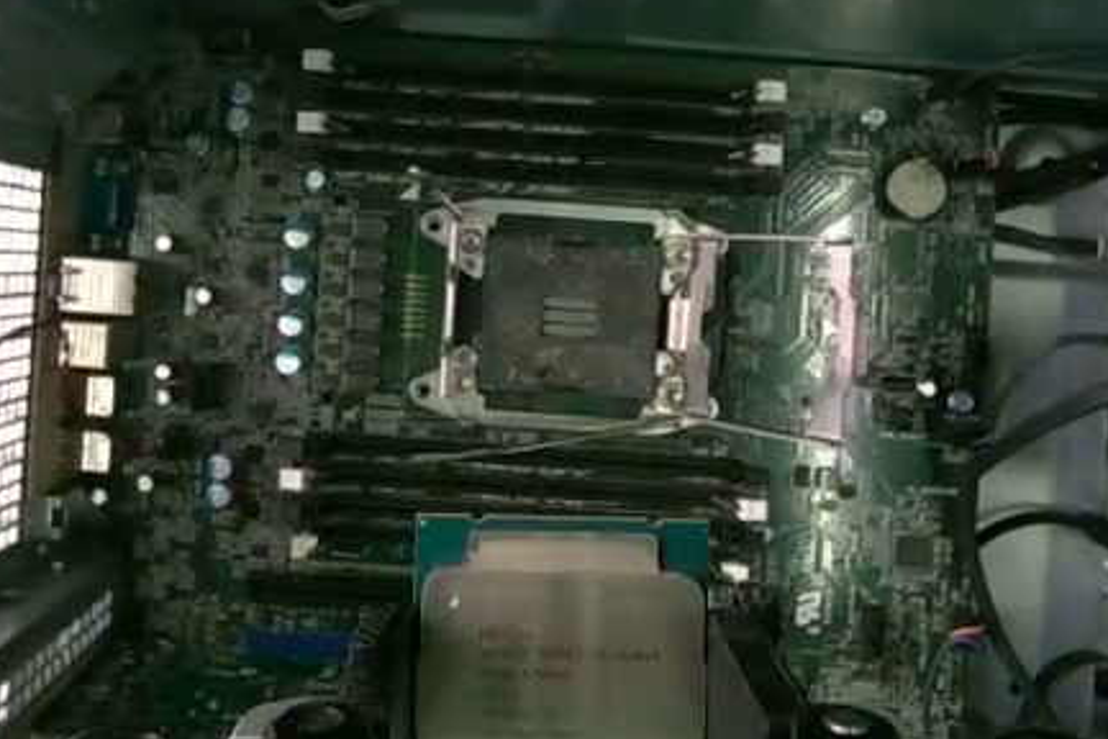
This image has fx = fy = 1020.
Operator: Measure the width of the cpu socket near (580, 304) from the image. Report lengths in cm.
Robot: 8.5
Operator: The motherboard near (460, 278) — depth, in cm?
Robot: 34.2
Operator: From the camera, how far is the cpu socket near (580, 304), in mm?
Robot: 342
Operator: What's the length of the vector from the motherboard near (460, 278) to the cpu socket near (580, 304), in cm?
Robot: 4.1
